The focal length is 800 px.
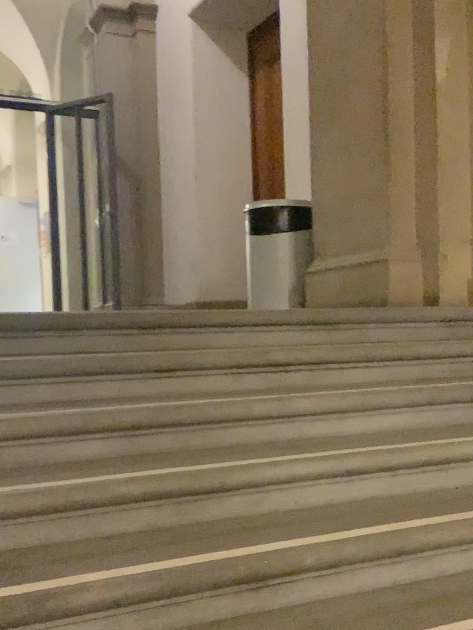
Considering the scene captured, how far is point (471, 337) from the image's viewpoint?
349 cm

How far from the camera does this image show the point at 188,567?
1.87m

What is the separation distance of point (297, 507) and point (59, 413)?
0.76 m

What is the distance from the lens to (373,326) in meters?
3.44

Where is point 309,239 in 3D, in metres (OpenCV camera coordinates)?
(0.42, -0.44, 4.68)

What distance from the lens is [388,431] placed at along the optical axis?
2714 mm

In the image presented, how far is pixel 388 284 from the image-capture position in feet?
13.1

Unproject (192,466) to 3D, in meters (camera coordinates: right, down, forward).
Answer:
(-0.13, 0.44, 2.33)

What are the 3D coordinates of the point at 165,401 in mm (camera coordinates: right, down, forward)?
(-233, 287, 2658)

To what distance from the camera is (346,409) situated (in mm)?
2821

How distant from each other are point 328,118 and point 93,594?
318 cm

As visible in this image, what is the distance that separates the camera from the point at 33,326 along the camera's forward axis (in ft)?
9.77

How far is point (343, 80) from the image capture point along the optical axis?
4290 millimetres

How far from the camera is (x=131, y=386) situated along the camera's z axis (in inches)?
107
